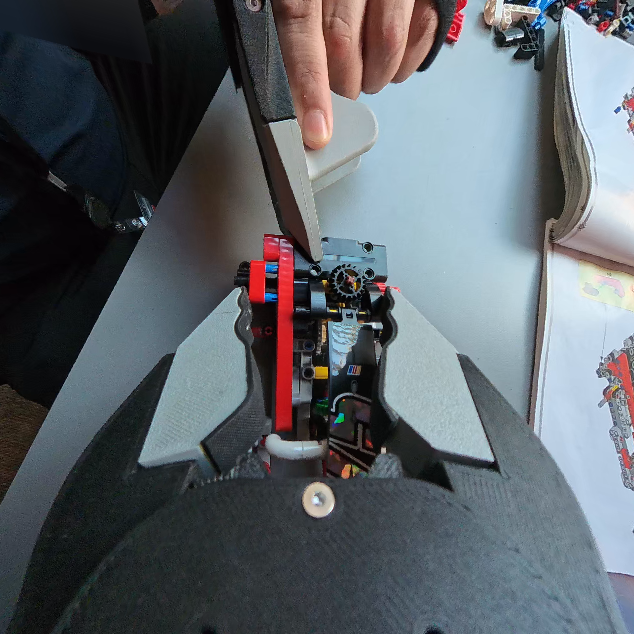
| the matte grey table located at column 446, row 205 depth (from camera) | 22.5 cm. |
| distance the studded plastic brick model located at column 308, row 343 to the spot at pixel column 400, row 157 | 18.3 cm. |
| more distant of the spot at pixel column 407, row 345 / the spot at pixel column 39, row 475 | The spot at pixel column 39, row 475. |
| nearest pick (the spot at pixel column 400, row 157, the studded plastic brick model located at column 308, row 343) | The studded plastic brick model located at column 308, row 343. |
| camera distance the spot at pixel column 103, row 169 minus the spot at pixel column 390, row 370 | 17.0 cm. |
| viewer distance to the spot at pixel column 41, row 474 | 14.8 cm. |
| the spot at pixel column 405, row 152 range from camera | 22.5 cm. |
